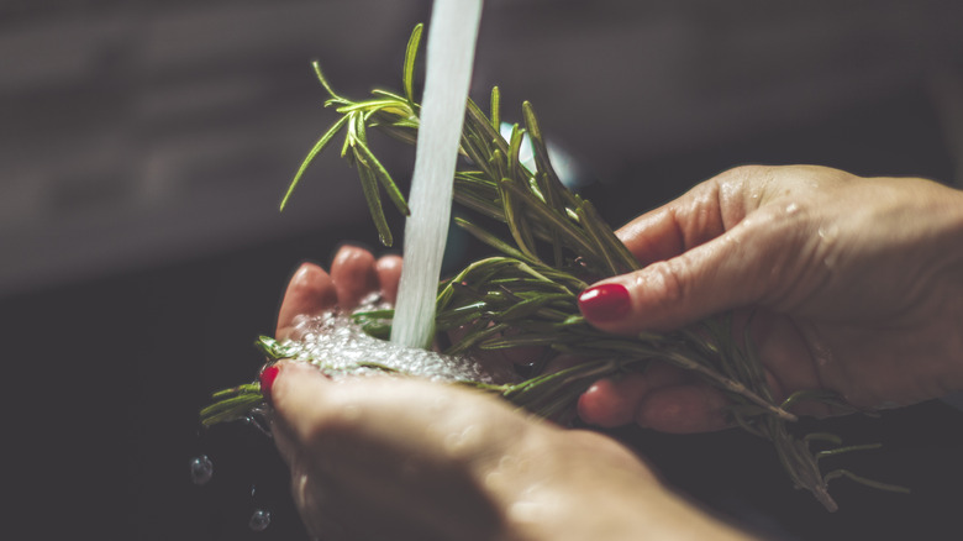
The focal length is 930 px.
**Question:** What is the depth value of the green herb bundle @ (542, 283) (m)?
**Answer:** 0.292 meters

